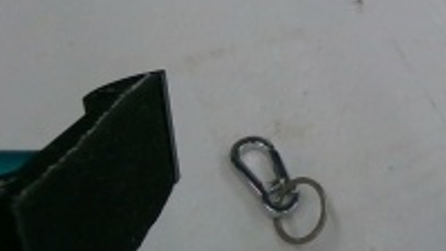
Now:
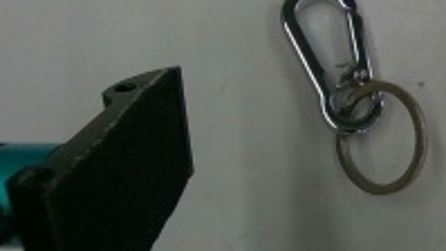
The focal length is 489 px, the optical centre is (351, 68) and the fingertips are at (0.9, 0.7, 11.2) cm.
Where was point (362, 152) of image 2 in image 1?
[290, 225]
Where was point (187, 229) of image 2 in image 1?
out of view
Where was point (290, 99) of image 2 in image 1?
[241, 207]
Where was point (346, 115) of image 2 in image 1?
[278, 204]
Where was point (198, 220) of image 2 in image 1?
out of view
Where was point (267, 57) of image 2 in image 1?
[222, 185]
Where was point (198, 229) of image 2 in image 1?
out of view
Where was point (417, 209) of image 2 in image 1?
out of view
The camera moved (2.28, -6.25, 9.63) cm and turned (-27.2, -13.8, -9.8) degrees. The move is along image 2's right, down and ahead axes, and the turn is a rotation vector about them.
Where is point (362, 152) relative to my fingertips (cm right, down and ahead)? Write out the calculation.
Same point in image 1: (290, 225)
Lens distortion: small
With the camera's turn undone = (290, 225) rotated by (27.2, 13.8, 9.8) degrees = (405, -15)
Parallax in y = -15 - 152 = -167 px
Pixels from centre = -15 - 68 = -83 px
Depth = (focal length * move down - pixels from centre * move ahead) / parallax = (489 * (-6.25) - (-83) * 9.63) / (-167) = (-3056.25 - (-799.29)) / (-167) = -2256.96 / (-167) = 13.5 cm
Right of the camera = (x - centre x) * depth / focal length = (362 - 351) * 13.5 / 489 = 0.3 cm
Down from the camera = (y - centre y) * depth / focal length = (152 - 68) * 13.5 / 489 = 2.3 cm
From the fingertips = (right, down, depth) - fingertips = (0.3, 2.3, 13.5) - (0.9, 0.7, 11.2) = (-0.6, 1.6, 2.3) cm
If I closed now, would that point be between the fingertips? no
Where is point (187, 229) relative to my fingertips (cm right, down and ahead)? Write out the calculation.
Same point in image 1: out of view, so can't triangulate
Depth by eye: about 13.6 cm
Right of the camera = (x - centre x) * depth / focal length = (187 - 351) * 13.6 / 489 = -4.6 cm
Down from the camera = (y - centre y) * depth / focal length = (229 - 68) * 13.6 / 489 = 4.5 cm
From the fingertips = (right, down, depth) - fingertips = (-4.6, 4.5, 13.6) - (0.9, 0.7, 11.2) = (-5.5, 3.8, 2.4) cm
If I closed now, would that point be between the fingertips? no
